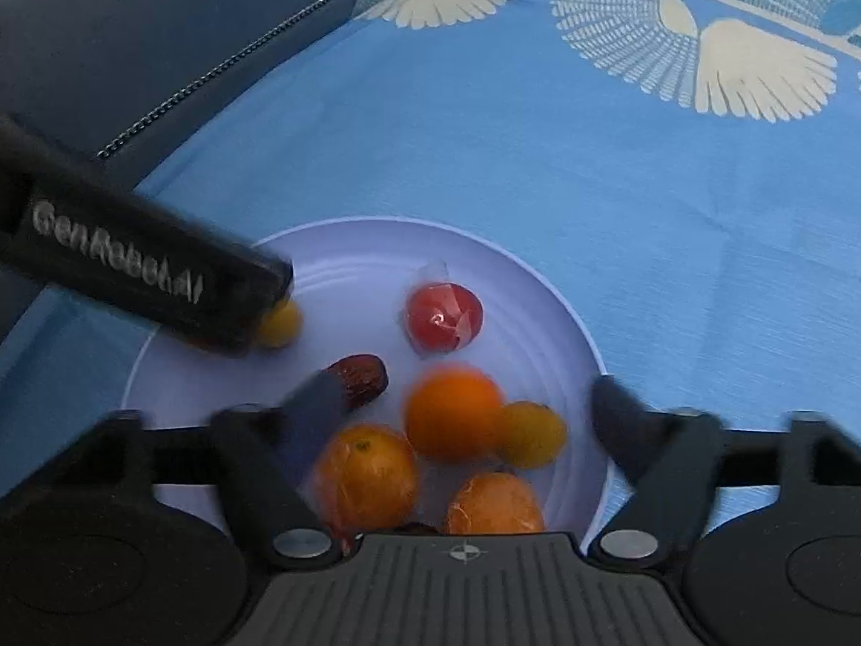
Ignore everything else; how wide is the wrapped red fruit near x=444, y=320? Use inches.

Roughly 1.4 inches.

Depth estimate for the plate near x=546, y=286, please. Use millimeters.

Somewhere near 238 millimeters.

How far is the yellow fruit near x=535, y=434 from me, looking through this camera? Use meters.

That's 0.196 meters.

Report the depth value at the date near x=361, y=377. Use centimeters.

Somewhere near 21.8 centimeters.

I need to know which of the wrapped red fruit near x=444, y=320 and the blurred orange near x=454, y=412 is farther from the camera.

The farther one is the wrapped red fruit.

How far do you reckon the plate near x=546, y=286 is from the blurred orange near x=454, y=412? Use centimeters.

They're about 7.4 centimeters apart.

